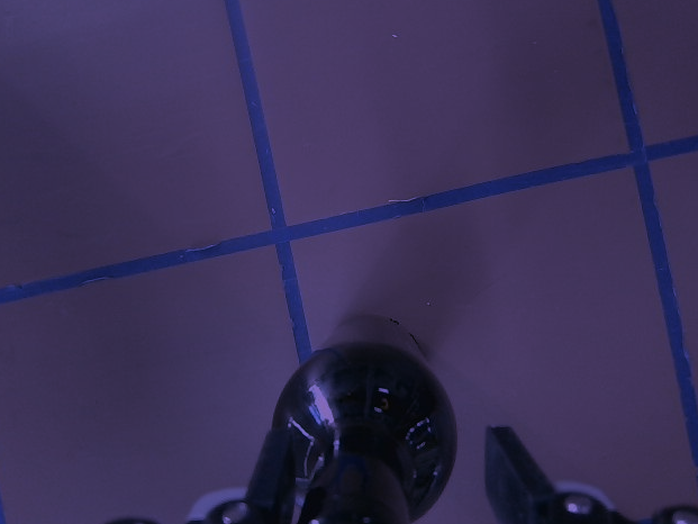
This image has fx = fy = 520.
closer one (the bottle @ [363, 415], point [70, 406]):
The bottle @ [363, 415]
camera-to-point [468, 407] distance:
346 millimetres
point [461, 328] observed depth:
346 millimetres
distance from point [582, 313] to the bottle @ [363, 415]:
217 millimetres
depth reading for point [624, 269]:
338 millimetres
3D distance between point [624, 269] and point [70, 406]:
390 millimetres
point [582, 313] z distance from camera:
340 millimetres
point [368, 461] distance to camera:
152 millimetres
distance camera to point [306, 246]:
353 millimetres
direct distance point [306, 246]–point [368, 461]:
215 millimetres
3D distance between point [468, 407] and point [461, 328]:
53 millimetres
